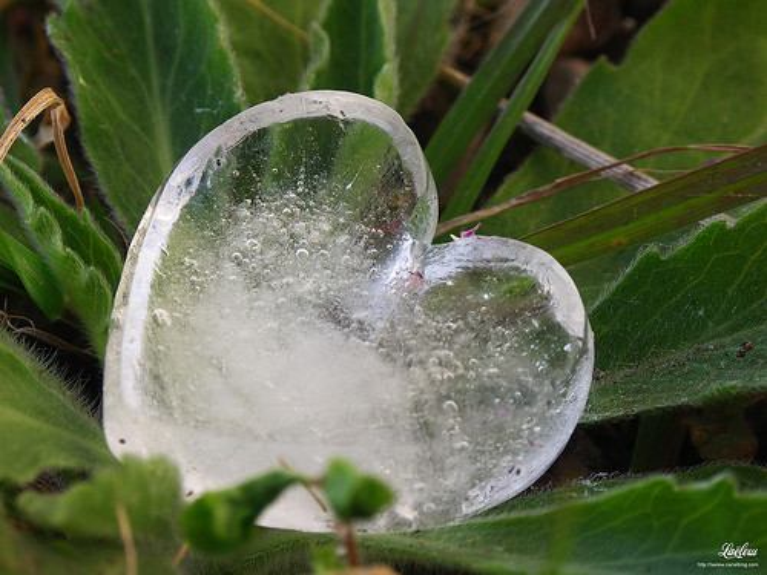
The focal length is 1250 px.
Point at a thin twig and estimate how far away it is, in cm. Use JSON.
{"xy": [571, 181], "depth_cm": 12.3}
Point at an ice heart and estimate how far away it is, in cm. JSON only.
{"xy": [339, 322], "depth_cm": 9.6}
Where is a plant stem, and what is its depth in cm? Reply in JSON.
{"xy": [563, 141], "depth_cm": 13.1}
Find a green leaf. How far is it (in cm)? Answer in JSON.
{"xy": [112, 499], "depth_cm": 8.2}
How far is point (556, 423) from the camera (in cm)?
9.3
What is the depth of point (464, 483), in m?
0.092
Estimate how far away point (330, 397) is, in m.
0.090
